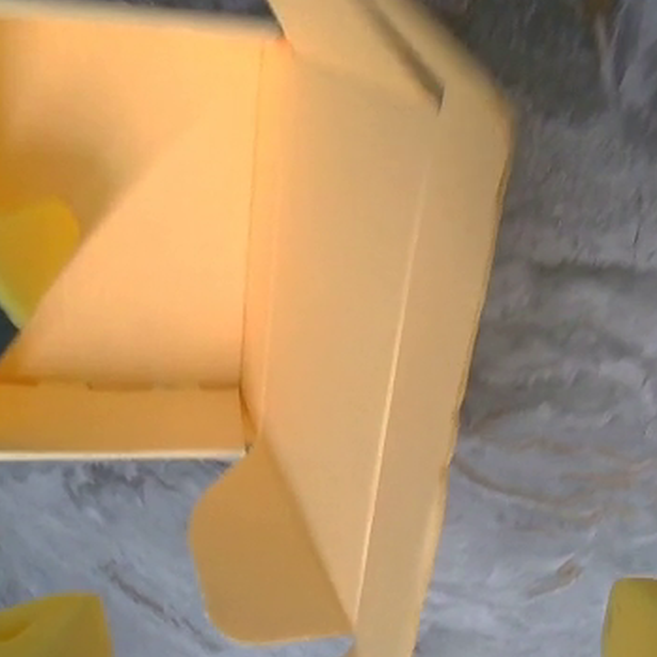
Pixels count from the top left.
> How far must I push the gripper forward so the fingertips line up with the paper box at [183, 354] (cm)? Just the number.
20.0
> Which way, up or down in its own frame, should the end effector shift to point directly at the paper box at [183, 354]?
down
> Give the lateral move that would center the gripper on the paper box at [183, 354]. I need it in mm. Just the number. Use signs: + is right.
-67
